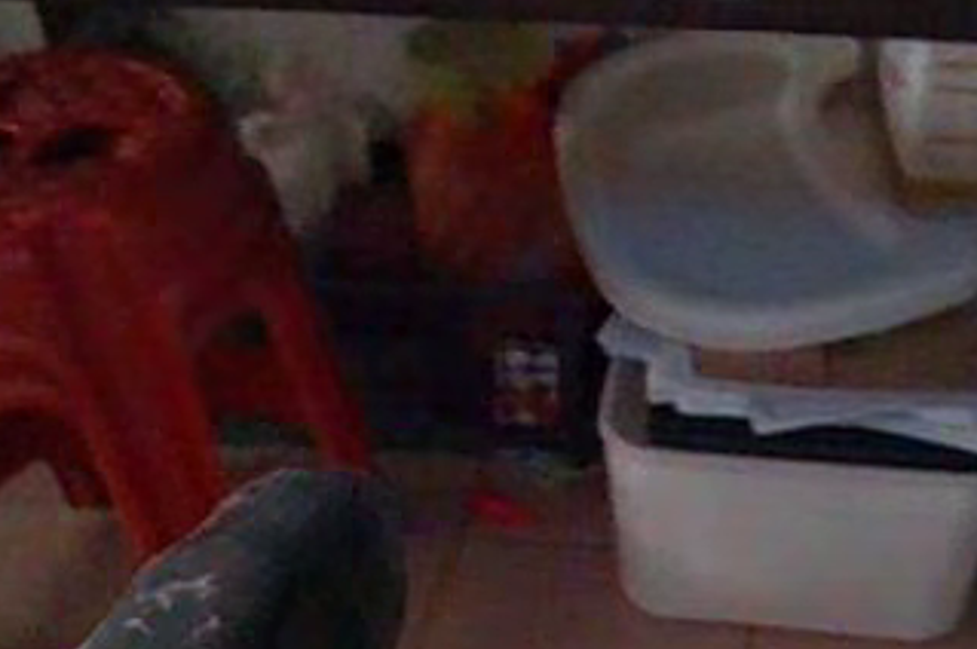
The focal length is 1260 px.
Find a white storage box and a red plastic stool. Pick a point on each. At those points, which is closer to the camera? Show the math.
White storage box: pixel (745, 540), depth ≈ 95.8 cm
Red plastic stool: pixel (29, 243), depth ≈ 65.4 cm
Depths: 65.4 < 95.8
Closer: red plastic stool
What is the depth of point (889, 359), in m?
0.898
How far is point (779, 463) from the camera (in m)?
0.893
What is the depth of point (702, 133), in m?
1.053
